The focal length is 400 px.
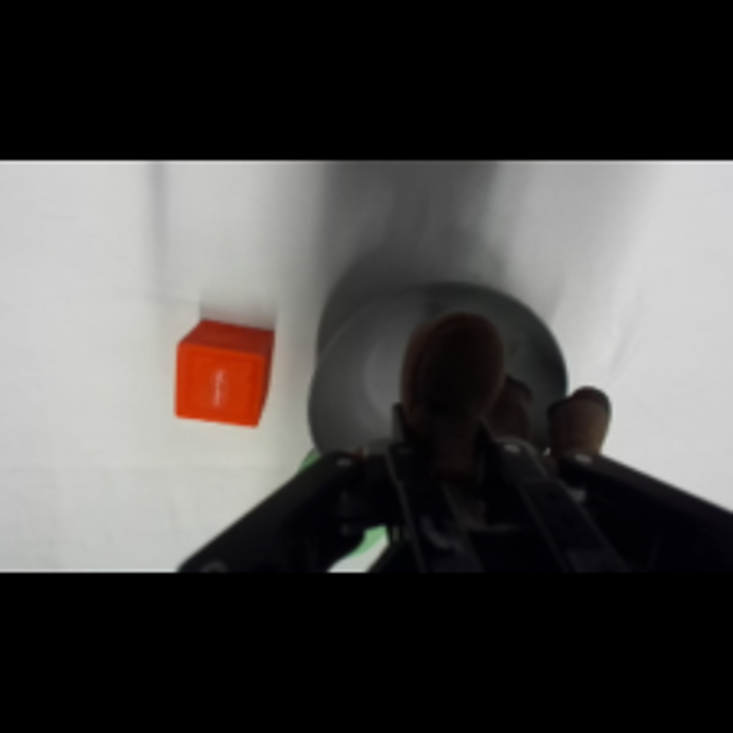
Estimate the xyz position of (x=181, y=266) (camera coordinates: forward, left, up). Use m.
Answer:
(0.278, 0.131, 0.074)

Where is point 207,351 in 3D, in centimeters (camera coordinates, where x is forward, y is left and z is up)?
(25.1, 10.2, 1.3)

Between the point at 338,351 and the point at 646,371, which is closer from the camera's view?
the point at 338,351

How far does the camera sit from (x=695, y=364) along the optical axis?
13.21 inches

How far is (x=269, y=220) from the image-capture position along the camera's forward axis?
271 millimetres

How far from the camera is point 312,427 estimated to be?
26.2cm

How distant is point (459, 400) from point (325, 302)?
18.1 cm

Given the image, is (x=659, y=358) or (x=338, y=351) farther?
(x=659, y=358)

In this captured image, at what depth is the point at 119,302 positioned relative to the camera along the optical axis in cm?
28.5

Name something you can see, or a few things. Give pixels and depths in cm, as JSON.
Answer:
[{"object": "red-orange block", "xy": [224, 371], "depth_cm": 25.7}, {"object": "deer", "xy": [456, 368], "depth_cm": 13.6}, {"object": "round grey bowl", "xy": [351, 351], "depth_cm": 29.5}]

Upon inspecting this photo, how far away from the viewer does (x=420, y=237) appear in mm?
282

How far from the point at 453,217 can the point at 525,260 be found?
0.064 m

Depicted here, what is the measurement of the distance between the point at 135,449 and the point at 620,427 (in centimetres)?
42.0

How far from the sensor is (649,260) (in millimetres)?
299

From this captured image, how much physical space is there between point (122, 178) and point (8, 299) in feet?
0.402

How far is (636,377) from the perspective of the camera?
0.336 m

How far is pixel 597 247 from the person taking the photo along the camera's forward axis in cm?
29.3

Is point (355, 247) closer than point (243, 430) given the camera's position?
Yes
